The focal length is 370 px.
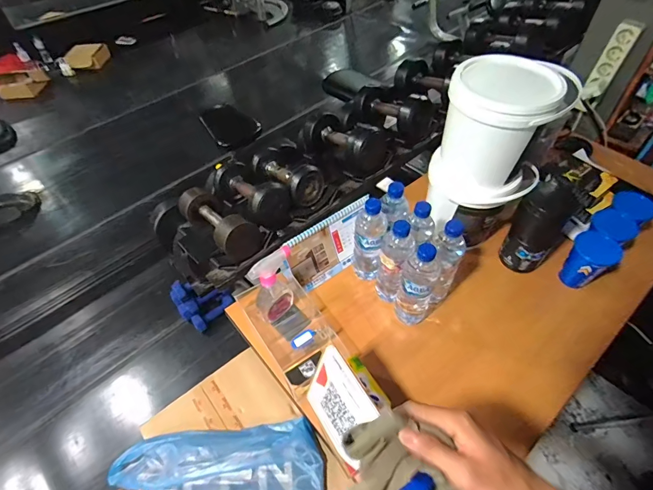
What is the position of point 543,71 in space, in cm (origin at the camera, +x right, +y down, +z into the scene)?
(39.7, -31.8, 68.5)

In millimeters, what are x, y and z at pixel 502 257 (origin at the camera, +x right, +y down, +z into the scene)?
(425, 29, 903)

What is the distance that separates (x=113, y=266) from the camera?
223.5 cm

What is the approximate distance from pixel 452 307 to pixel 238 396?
503mm

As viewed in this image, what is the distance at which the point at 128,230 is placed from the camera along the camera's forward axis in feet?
7.418

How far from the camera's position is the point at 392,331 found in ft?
2.640

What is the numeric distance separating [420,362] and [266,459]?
0.345 metres

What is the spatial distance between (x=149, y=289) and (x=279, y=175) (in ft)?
4.262

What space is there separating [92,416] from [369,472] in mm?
1615

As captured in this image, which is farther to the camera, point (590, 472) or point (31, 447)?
point (31, 447)

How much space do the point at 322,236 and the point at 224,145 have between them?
132.6cm

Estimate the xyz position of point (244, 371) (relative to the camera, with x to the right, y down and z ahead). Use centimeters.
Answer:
(-18.1, 27.7, 82.2)

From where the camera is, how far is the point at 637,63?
3.901 ft

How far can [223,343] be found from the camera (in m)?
1.810

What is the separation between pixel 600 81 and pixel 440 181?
2.637ft

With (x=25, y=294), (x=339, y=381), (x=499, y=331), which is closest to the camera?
(x=339, y=381)

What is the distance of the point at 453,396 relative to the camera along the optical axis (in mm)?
739

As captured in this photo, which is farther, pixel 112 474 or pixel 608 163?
pixel 608 163

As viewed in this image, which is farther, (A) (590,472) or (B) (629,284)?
(A) (590,472)

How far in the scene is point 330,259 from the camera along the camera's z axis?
2.902ft

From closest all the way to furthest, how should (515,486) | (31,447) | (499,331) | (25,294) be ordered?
(515,486) < (499,331) < (31,447) < (25,294)

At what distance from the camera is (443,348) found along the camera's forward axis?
0.776 meters

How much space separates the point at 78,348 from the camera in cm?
178.0
